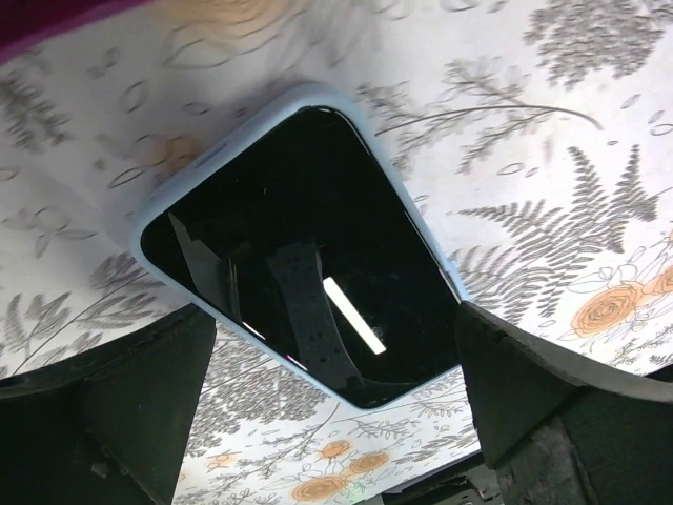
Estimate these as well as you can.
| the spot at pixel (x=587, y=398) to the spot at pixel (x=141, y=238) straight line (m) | 0.114 |
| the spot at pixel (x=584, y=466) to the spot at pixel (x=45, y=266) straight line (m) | 0.147 |
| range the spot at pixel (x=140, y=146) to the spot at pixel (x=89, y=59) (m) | 0.023 |
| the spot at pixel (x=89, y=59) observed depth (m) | 0.093 |
